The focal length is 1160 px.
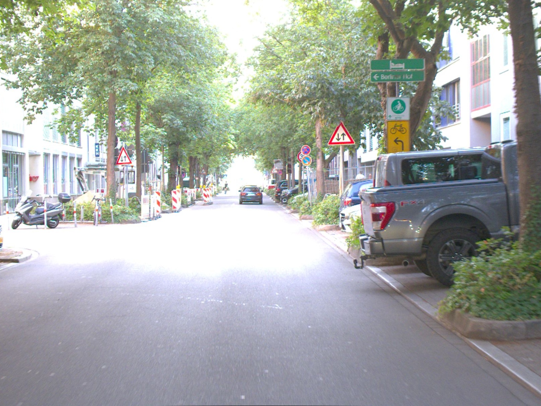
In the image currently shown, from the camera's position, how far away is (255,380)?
29.4 ft

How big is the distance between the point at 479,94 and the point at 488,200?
30568 millimetres

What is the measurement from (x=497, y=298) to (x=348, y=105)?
78.3 ft

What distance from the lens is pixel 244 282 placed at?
1748 cm

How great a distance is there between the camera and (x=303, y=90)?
3570cm

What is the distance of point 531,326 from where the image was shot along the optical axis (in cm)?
1078

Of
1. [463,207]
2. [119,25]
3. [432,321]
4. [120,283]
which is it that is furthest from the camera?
[119,25]

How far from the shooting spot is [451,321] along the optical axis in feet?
40.0

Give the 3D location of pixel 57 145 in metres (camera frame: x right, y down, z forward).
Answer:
(-12.02, -3.22, 65.12)

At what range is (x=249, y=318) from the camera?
42.8 ft

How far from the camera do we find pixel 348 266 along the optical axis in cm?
2077

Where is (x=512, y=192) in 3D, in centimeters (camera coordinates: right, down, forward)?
(334, -14, 1600)

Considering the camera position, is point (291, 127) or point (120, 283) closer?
point (120, 283)

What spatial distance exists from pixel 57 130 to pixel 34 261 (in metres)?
43.9

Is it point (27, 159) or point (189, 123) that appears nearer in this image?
point (27, 159)

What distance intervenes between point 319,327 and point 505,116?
30039mm

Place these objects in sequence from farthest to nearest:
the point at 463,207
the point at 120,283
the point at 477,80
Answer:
the point at 477,80 → the point at 120,283 → the point at 463,207

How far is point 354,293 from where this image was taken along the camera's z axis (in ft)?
52.6

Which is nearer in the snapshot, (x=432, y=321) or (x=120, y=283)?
(x=432, y=321)

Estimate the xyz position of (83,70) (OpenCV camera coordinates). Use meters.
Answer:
(-7.25, -5.10, 44.72)

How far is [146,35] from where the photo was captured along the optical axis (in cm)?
4227

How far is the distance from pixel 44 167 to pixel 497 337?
55132mm

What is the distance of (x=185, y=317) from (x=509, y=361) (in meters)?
4.29
